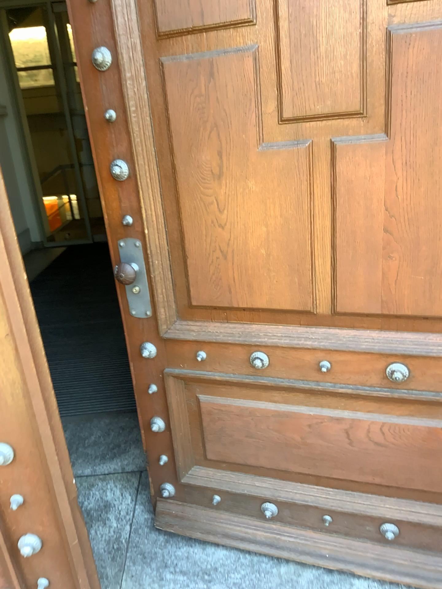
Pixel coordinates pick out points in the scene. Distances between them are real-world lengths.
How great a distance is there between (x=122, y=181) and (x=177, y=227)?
215 mm

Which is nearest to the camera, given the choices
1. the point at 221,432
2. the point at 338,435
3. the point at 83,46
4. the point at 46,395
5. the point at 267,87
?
the point at 46,395

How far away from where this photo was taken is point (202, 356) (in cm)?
163

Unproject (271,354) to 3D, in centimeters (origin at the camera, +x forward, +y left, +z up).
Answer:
(152, -16, -20)

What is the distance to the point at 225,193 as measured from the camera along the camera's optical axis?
4.61ft

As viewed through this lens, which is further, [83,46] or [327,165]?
[83,46]

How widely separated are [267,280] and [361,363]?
0.36 metres

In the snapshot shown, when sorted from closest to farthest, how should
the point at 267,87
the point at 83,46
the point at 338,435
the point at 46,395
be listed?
the point at 46,395 → the point at 267,87 → the point at 83,46 → the point at 338,435

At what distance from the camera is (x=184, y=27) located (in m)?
1.29

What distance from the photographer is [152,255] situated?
155 centimetres

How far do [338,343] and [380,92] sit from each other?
2.24 ft

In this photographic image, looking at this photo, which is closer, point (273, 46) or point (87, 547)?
point (273, 46)

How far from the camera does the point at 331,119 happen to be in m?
1.24

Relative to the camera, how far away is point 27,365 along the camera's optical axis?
1.12 m

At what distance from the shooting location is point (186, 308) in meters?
1.59

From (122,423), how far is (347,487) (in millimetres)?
1386

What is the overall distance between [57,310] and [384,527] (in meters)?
3.33

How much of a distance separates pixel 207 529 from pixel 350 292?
106 cm

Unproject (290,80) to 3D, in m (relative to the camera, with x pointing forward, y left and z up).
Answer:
(1.23, -0.17, 0.52)

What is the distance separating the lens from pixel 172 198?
148 centimetres

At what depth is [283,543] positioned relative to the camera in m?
1.73

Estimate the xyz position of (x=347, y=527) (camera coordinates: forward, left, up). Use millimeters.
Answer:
(1655, -427, -800)

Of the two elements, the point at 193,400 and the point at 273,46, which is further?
the point at 193,400
